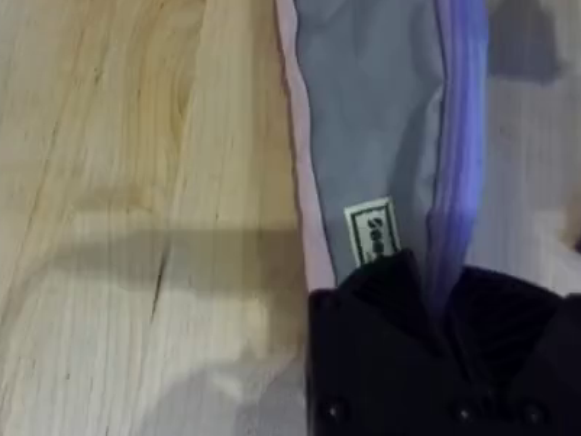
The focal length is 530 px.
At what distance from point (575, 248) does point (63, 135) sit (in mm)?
270

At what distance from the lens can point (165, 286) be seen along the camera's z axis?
255 mm

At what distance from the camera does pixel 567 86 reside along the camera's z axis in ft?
0.967

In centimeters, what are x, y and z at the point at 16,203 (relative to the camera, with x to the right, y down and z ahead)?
(-13.3, -0.7, 26.0)

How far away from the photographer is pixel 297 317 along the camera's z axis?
0.255 meters

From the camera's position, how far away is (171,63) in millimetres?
281

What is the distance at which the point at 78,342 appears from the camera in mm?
247

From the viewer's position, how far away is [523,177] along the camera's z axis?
28.1cm

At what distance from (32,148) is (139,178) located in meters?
0.055

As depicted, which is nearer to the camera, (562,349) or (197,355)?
(562,349)

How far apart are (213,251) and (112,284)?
51 millimetres

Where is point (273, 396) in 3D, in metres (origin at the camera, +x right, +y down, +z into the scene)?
(-0.008, 0.084, 0.246)

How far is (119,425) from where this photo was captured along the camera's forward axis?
0.239 meters

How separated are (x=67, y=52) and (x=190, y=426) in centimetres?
19.8

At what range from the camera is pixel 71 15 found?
284mm

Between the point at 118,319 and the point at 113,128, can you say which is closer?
the point at 118,319

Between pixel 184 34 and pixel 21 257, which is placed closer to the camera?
pixel 21 257

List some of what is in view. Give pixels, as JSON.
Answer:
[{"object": "bag", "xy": [378, 119]}]
